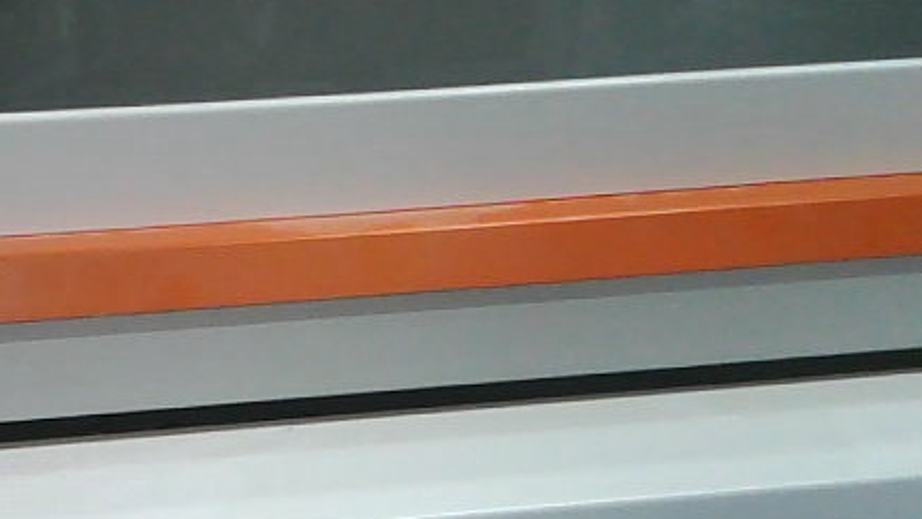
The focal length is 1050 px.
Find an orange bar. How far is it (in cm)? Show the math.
Position in the image: (342, 259)
Endpoints: (336, 216), (342, 297)
Span in the image = sqrt((342 - 336)^2 + (297 - 216)^2) = 81 px
Real span: about 2.5 cm
Distance from the camera = focal length * real span / span in the image = 1050 * 2.5 / 81 = 32.4 cm
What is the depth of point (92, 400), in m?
0.34
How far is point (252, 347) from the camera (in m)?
0.34
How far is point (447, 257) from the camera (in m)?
0.32
